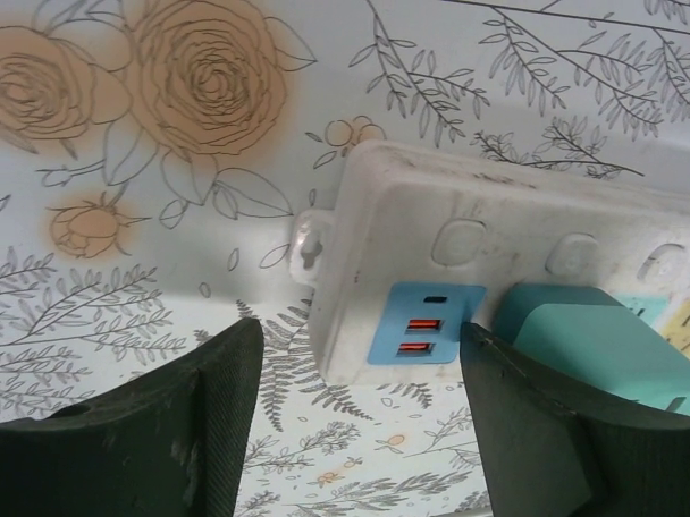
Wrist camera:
Input: Is the teal cube-shaped plug near x=575, y=329 on the right-hand or left-hand side of the white plastic power strip near x=421, y=215 in this picture?
a) left
b) right
Output: b
Input: Vertical direction only, in the image: which way is the white plastic power strip near x=421, y=215 from the teal cube-shaped plug near x=575, y=329, up or down?
a) up
b) down
Output: a
Input: Is the gripper's fingertip position past the white plastic power strip near x=421, y=215 after moving 2 centimeters forward?
a) No
b) Yes
Output: b
